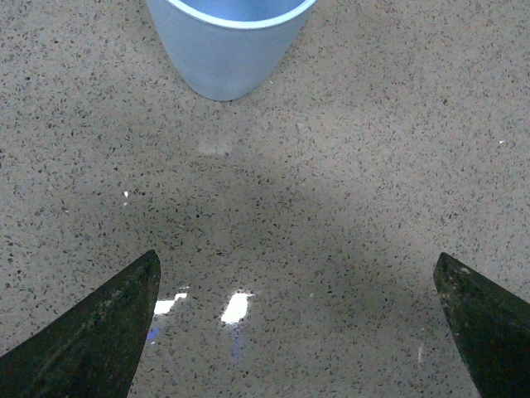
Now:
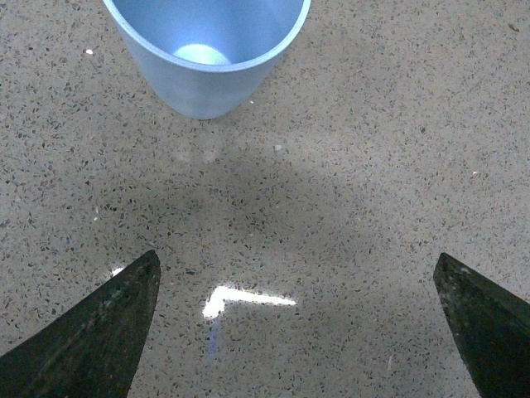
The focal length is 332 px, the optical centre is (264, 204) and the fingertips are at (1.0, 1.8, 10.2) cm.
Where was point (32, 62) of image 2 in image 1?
[58, 55]
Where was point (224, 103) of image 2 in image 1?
[249, 75]
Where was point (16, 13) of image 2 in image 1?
[41, 9]
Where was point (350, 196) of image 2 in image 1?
[376, 171]
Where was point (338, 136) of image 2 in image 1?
[359, 111]
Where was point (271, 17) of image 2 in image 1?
out of view
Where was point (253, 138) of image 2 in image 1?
[275, 117]
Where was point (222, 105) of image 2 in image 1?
[244, 77]
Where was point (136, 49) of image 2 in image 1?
[160, 11]
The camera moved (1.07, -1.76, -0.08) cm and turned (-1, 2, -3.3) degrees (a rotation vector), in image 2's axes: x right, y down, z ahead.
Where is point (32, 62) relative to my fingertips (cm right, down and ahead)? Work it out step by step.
Same point in image 1: (58, 55)
Lens distortion: small
With the camera's turn undone = (58, 55) rotated by (1, -2, 3.3) degrees = (49, 32)
Disparity in y = 32 - 62 = -30 px
Pixels from centre = 32 - 204 = -172 px
Depth = (focal length · move down - pixels from centre · move ahead) / disparity = (332 · (-1.76) - (-172) · (-0.08)) / (-30) = (-584.32 - 13.76) / (-30) = -598.08 / (-30) = 19.9 cm
Right of the camera ≈ -14.1 cm
Down from the camera ≈ -8.6 cm
Offset = (right, down, depth) - fingertips = (-14.1, -8.6, 19.9) - (1.0, 1.8, 10.2) = (-15.1, -10.4, 9.7) cm
Between the fingers? no
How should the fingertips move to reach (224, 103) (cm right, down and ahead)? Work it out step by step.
Same point in image 1: (249, 75)
Lens distortion: small
With the camera's turn undone = (249, 75) rotated by (1, -2, 3.3) degrees = (245, 67)
Disparity in y = 67 - 103 = -36 px
Pixels from centre = 67 - 204 = -137 px
Depth = (focal length · move down - pixels from centre · move ahead) / disparity = (332 · (-1.76) - (-137) · (-0.08)) / (-36) = (-584.32 - 10.96) / (-36) = -595.28 / (-36) = 16.5 cm
Right of the camera = (x - centre x) · depth / focal length = (224 - 264) · 16.5 / 332 = -2.0 cm
Down from the camera = (y - centre y) · depth / focal length = (103 - 204) · 16.5 / 332 = -5.0 cm
Offset = (right, down, depth) - fingertips = (-2.0, -5.0, 16.5) - (1.0, 1.8, 10.2) = (-3.0, -6.8, 6.3) cm
Between the fingers? no
